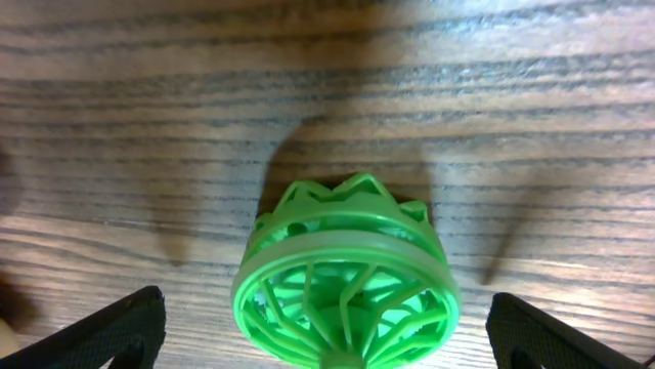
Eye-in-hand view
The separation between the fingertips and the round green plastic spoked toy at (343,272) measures 3.3 centimetres.
